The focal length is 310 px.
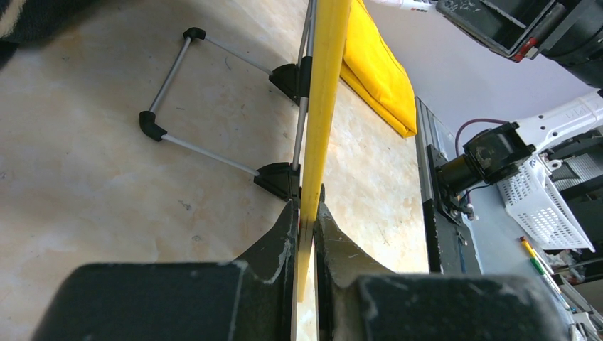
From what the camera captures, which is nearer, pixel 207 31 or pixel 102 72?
pixel 102 72

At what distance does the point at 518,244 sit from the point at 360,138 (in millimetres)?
604

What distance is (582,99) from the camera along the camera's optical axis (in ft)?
1.613

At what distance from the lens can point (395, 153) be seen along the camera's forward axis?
1.758 feet

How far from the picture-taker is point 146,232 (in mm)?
196

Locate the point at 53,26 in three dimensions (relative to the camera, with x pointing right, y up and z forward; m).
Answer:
(-0.170, 0.097, 0.204)

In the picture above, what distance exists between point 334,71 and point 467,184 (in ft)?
1.894

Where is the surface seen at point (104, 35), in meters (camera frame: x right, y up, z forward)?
(-0.166, 0.111, 0.249)

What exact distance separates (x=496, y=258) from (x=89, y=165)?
690 millimetres

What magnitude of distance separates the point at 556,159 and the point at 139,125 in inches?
69.17

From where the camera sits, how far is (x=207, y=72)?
0.313 metres

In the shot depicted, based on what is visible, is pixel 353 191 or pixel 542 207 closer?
pixel 353 191

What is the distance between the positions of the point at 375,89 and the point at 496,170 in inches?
9.76

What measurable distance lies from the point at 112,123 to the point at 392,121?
19.00 inches

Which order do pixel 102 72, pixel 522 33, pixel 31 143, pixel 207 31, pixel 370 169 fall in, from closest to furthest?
1. pixel 31 143
2. pixel 102 72
3. pixel 522 33
4. pixel 207 31
5. pixel 370 169

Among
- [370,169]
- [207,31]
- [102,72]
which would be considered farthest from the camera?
[370,169]

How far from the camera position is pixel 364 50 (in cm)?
54.6

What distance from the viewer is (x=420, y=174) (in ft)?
1.901

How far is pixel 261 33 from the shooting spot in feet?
1.406

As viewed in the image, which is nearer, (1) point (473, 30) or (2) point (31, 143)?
(2) point (31, 143)

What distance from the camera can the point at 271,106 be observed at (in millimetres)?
358

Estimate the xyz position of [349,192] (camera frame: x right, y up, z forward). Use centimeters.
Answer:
(5.2, -2.6, 37.7)

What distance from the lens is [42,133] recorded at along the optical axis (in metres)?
0.184
